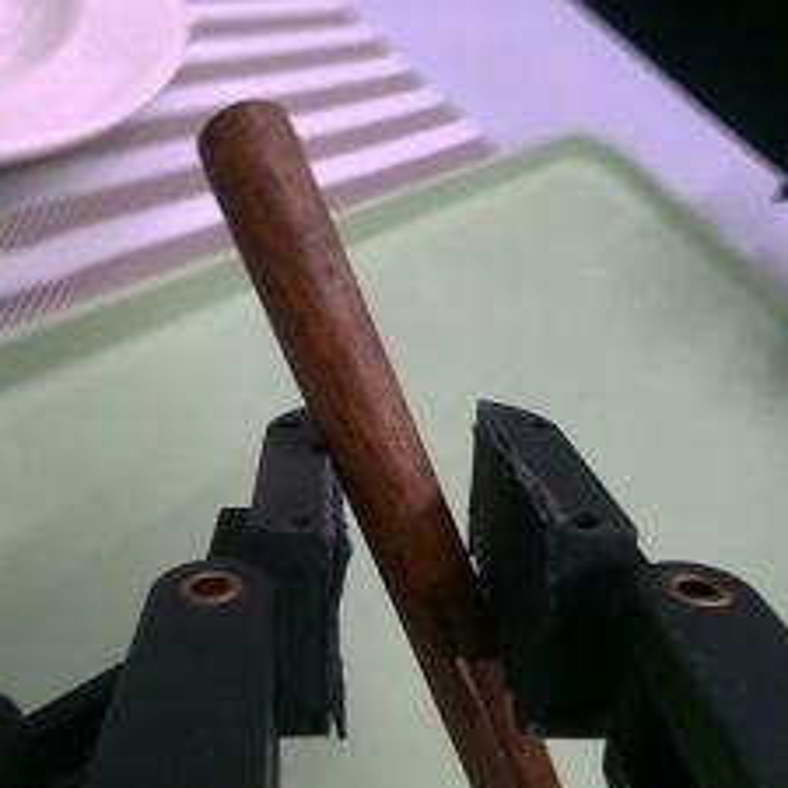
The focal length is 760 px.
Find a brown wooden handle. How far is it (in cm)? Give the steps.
Position in the image: (264, 187)
Endpoints: (349, 493), (430, 460)
Size in pixels = √((430 − 349)² + (493 − 460)²) = 87 px
Real size ≈ 1.0 cm
Distance from the camera = focal length × real size / size in pixels = 760 × 1.0 / 87 = 8.7 cm
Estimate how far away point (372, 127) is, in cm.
30.1
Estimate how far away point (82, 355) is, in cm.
17.0
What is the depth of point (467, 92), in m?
0.362
